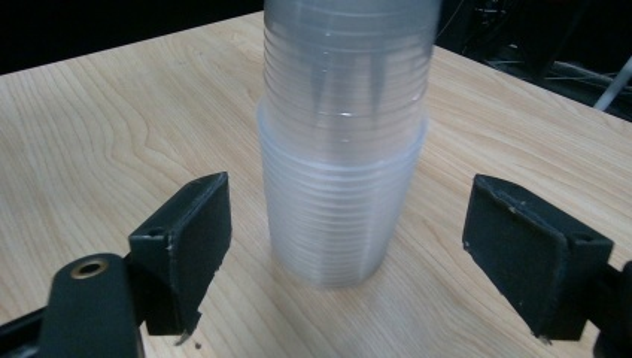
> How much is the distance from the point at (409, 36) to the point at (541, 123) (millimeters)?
276 millimeters.
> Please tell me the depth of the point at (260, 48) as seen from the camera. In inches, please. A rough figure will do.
15 inches.
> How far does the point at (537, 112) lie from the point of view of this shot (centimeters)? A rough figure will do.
31 centimeters.
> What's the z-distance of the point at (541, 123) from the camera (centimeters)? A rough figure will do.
30 centimeters.
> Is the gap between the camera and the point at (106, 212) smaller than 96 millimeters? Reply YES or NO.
NO.
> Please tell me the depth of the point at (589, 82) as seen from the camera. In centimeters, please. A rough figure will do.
150 centimeters.
